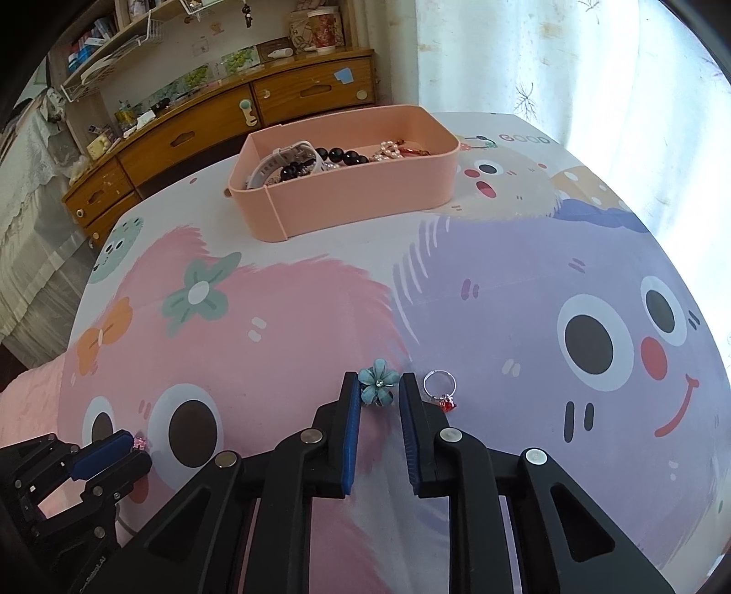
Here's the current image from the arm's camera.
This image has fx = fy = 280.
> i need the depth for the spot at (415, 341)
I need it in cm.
about 15.0 centimetres
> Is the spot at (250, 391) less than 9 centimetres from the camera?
no
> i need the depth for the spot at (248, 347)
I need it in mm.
about 156 millimetres
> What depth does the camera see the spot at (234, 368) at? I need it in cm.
about 14.9 centimetres
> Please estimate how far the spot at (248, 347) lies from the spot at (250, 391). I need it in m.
about 0.028 metres
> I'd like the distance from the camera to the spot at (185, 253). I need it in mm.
about 209 millimetres
